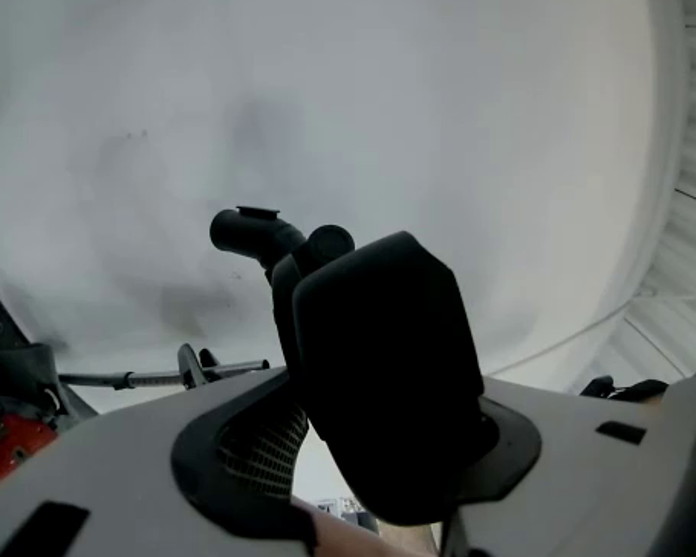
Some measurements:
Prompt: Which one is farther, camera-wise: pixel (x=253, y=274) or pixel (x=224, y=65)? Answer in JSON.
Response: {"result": "pixel (x=253, y=274)"}

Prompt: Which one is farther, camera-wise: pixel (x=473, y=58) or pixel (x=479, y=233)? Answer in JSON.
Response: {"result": "pixel (x=479, y=233)"}

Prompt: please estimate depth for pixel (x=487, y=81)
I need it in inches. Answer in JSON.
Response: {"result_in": 8.7}

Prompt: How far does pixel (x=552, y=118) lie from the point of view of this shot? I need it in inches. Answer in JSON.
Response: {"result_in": 9.8}

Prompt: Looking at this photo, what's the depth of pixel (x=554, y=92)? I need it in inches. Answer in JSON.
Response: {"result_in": 8.8}

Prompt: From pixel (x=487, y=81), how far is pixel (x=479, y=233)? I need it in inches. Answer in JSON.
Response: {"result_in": 9.4}

